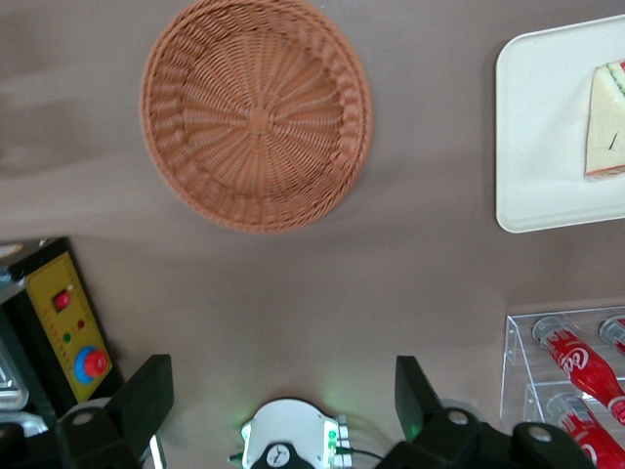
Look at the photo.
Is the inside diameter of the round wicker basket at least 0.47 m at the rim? No
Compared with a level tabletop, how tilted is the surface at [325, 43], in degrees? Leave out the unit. 62
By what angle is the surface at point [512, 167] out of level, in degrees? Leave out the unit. 0
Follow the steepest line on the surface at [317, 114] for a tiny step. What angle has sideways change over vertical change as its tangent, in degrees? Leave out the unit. 88
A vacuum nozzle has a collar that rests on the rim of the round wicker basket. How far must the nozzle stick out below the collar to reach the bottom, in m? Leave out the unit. 0.05
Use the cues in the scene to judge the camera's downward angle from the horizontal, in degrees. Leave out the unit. 68
